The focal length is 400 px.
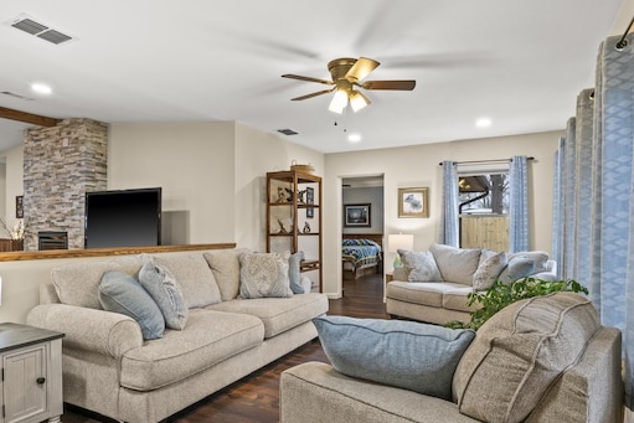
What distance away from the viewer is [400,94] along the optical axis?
400 cm

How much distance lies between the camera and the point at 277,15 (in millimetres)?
2537

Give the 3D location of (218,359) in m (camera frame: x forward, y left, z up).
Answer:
(2.65, 0.67, -1.00)

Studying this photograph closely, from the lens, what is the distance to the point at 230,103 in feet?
14.0

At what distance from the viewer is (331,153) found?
7.13m

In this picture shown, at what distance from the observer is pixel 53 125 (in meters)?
5.05

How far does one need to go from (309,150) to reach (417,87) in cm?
313

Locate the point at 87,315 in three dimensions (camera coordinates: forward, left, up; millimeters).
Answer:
(2379, 1401, -639)

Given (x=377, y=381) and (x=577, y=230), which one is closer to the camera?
(x=377, y=381)

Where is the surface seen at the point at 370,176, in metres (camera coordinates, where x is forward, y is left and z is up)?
(6.97, -0.92, 0.59)

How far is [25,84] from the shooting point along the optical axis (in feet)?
12.1

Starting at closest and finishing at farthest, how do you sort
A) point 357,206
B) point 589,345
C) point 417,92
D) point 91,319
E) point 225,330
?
point 589,345 → point 91,319 → point 225,330 → point 417,92 → point 357,206

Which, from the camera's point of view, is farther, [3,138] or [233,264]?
[3,138]

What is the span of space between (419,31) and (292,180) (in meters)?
3.09

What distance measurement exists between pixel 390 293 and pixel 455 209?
183 cm

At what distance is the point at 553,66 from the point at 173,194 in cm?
424

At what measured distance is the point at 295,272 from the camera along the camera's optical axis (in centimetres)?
425

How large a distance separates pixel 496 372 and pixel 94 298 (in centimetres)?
256

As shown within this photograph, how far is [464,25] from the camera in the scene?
2659 millimetres

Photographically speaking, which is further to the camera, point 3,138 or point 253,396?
point 3,138

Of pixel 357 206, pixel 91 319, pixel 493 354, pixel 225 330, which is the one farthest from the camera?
pixel 357 206

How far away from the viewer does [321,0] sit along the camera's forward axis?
2.38m

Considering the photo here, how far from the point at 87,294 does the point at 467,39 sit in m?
3.13
